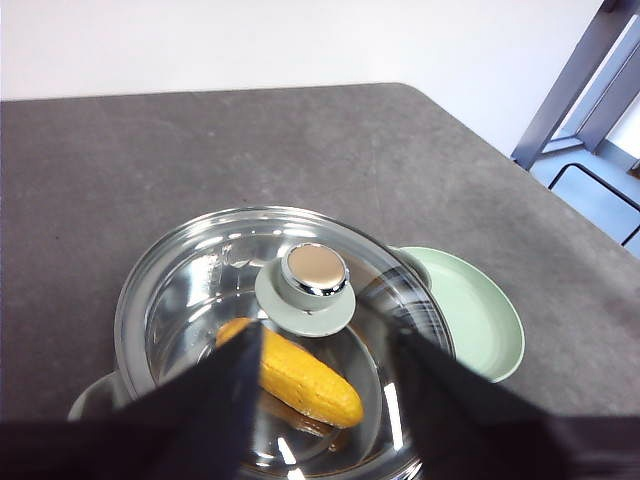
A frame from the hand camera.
The photo places the corn near (x=301, y=375) at a depth of 0.318 meters.
Pixel (x=206, y=43) and pixel (x=504, y=412) differ in depth, and the closer of them is pixel (x=504, y=412).
Measured from the camera, pixel (x=54, y=358) is 0.400 meters away.
The estimated depth of pixel (x=140, y=106) from the camera is 0.715 meters.
The distance from the camera to pixel (x=96, y=294) comes out to 0.455 meters.
Looking through the camera, pixel (x=347, y=124) is about 0.857 meters away.
